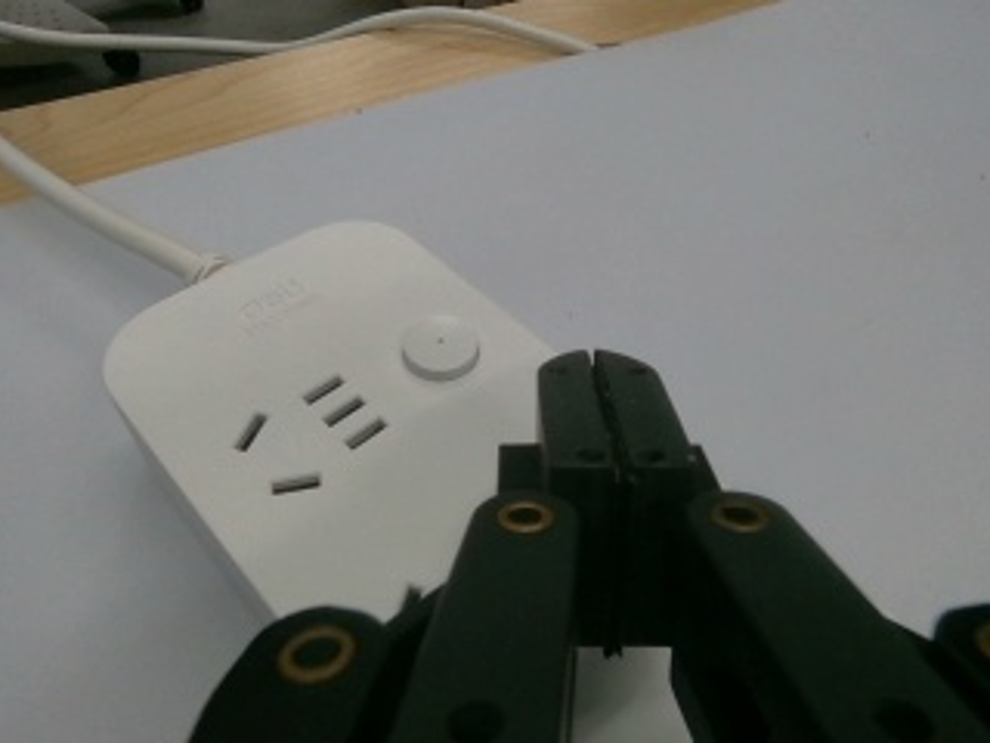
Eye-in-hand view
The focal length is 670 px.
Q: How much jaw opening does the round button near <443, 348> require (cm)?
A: 1.4 centimetres
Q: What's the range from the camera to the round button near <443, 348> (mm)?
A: 125 millimetres
